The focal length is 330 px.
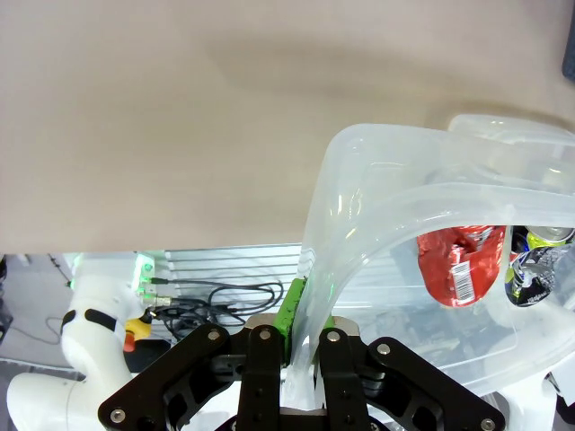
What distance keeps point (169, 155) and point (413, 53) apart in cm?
29.2

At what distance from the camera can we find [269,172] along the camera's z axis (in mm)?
379

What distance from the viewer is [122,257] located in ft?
1.85

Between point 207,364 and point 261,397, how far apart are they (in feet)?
0.09

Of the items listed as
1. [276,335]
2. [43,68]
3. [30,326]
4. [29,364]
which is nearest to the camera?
[276,335]

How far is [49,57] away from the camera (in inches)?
9.52

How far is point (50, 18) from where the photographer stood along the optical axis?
216 mm

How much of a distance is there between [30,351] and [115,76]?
10.575ft

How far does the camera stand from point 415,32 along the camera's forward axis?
28.6cm

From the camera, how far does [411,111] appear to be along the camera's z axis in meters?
0.35

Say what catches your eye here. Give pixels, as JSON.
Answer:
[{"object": "crushed red can", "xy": [459, 262]}]

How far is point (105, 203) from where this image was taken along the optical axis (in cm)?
37.1

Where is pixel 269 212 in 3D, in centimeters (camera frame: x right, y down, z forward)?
(-2.3, -1.0, 41.9)

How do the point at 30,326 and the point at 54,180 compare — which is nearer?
the point at 54,180

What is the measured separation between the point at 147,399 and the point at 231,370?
0.04 m

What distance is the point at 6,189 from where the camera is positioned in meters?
0.33

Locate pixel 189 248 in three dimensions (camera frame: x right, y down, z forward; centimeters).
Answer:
(-13.7, 3.9, 43.9)

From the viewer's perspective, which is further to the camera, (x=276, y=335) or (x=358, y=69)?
(x=358, y=69)
